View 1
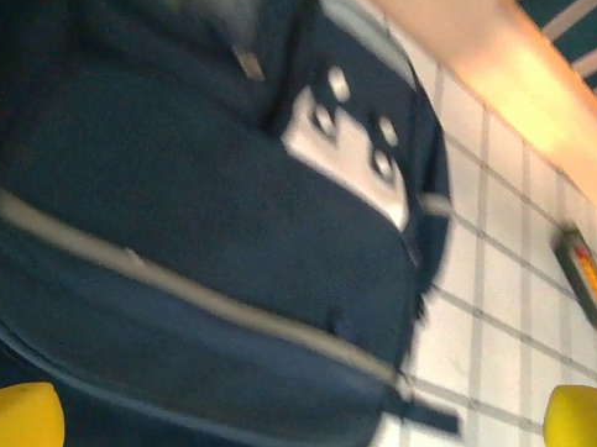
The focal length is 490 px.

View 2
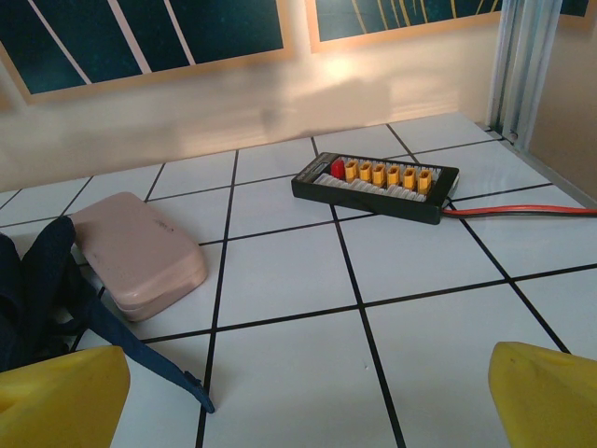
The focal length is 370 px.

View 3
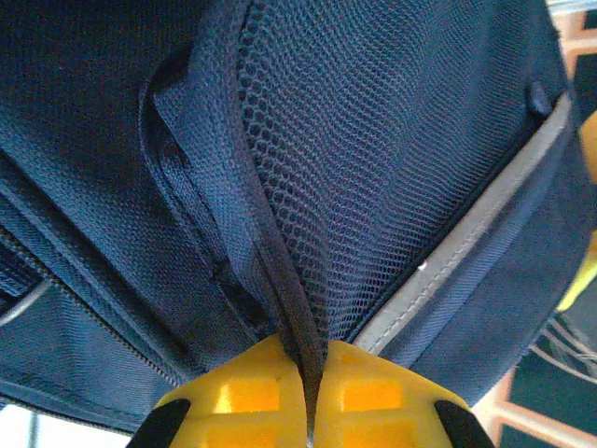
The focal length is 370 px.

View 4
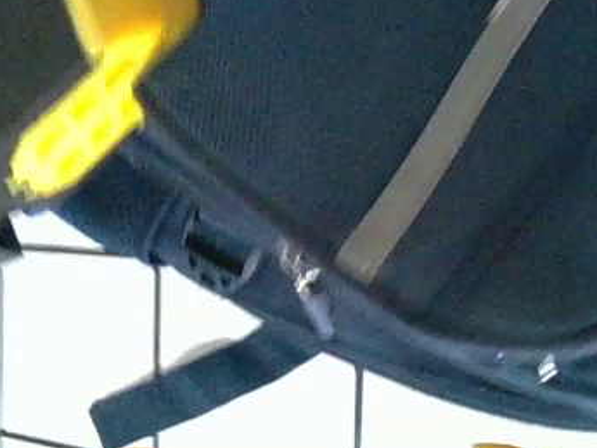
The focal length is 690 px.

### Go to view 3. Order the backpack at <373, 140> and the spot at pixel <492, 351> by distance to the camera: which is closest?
The backpack at <373, 140> is the nearer one.

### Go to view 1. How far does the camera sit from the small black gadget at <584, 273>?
The camera is 0.696 meters from the small black gadget at <584, 273>.

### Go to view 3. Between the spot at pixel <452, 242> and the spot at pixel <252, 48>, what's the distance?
About 0.099 meters, straight-line.

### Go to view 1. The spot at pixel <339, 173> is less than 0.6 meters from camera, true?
Yes

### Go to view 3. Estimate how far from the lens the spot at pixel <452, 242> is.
Its depth is about 0.134 meters.

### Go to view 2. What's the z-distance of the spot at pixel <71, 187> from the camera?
It's about 0.475 meters away.

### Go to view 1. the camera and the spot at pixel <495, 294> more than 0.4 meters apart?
Yes

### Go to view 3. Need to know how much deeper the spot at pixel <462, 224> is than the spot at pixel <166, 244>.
Looks like 0.042 meters.

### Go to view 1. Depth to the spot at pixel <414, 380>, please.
The spot at pixel <414, 380> sits about 0.462 meters away.

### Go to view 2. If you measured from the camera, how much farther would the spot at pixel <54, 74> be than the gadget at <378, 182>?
It's 0.092 meters deeper.

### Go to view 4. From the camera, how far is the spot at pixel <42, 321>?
Around 0.347 meters.

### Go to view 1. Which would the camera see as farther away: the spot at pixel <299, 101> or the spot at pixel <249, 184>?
It would be the spot at pixel <299, 101>.

